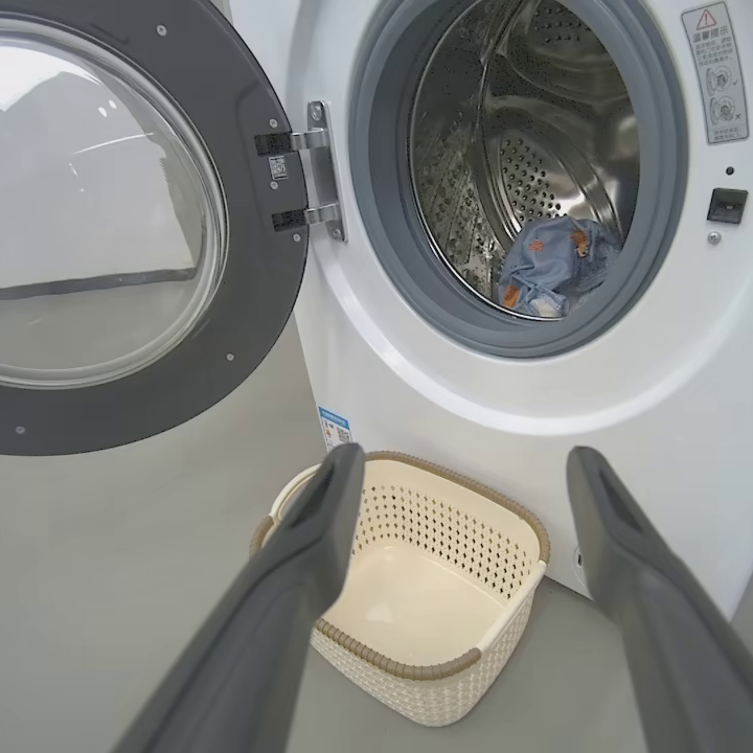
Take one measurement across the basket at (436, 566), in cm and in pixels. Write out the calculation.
Actual size ≈ 24.0 cm
Edge pixels: (388, 705), (467, 479)
Size in pixels = √((467 − 388)² + (705 − 479)²) = 239 px
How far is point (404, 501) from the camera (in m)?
0.660
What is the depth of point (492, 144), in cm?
79.8
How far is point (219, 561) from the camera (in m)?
0.699
